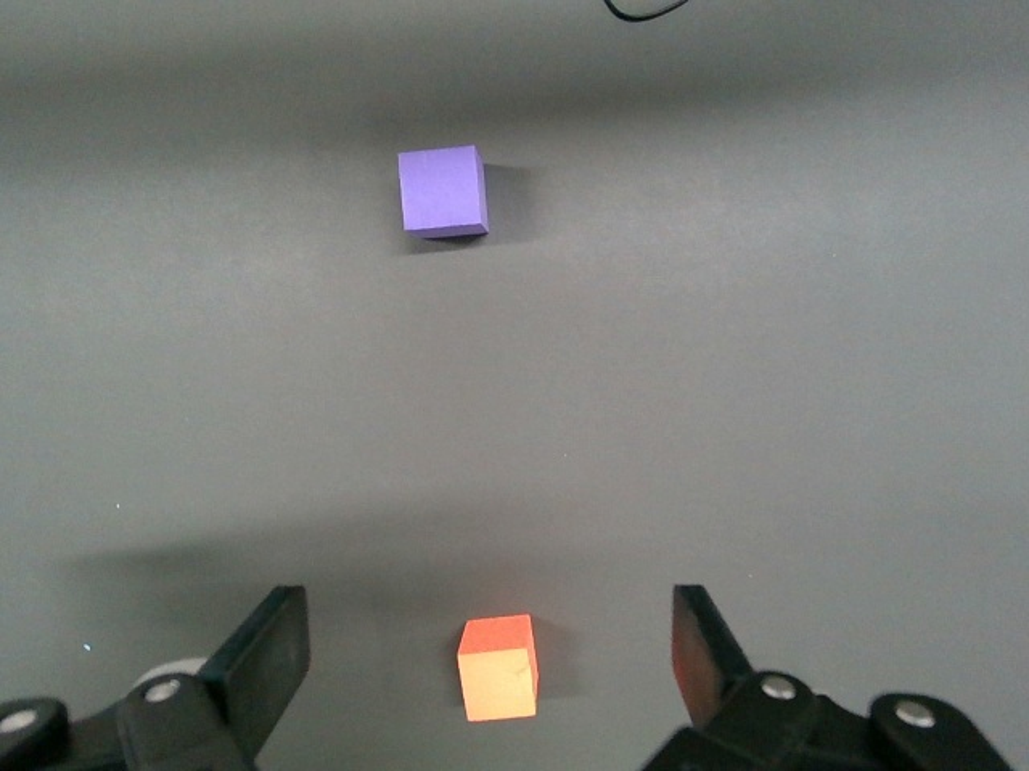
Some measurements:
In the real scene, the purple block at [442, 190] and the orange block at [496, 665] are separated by 39.5 cm, point to point.
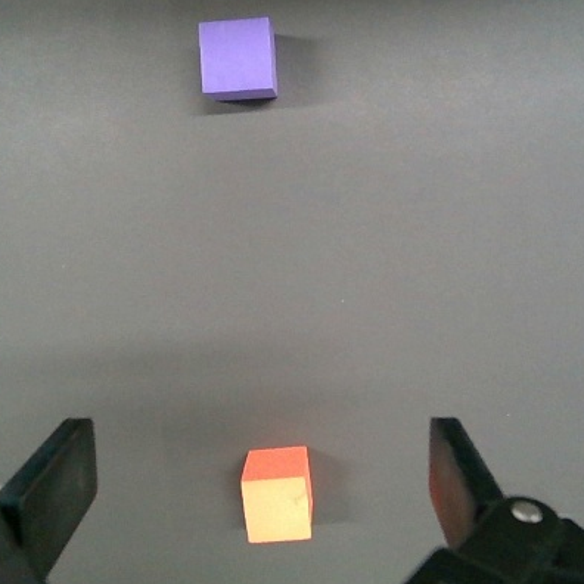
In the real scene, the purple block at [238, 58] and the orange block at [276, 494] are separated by 39.6 cm, point to point.
